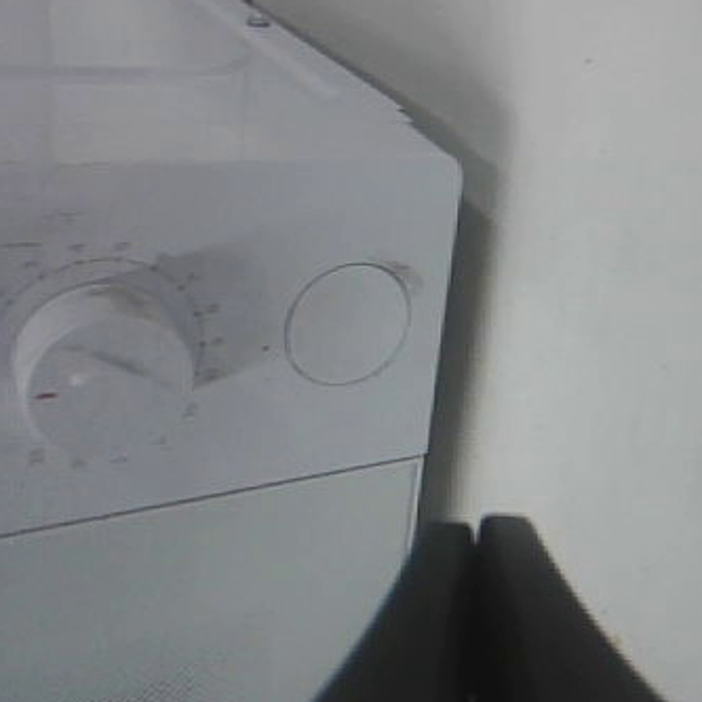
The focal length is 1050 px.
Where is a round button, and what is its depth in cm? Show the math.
Position in the image: (348, 319)
Opposite edges: (287, 324), (410, 324)
Span in the image = 410 - 287 = 123 px
Physical span ≈ 3.4 cm
Distance = focal length · physical span / span in the image = 1050 · 3.4 / 123 = 29.0 cm
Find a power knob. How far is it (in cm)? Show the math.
Position in the image: (106, 365)
Opposite edges: (68, 292), (135, 445)
Span in the image = √((135 - 68)² + (445 - 292)²) = 167 px
Physical span ≈ 3.8 cm
Distance = focal length · physical span / span in the image = 1050 · 3.8 / 167 = 23.9 cm
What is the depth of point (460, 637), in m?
0.09
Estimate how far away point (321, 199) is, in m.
0.26
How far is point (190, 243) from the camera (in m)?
0.24
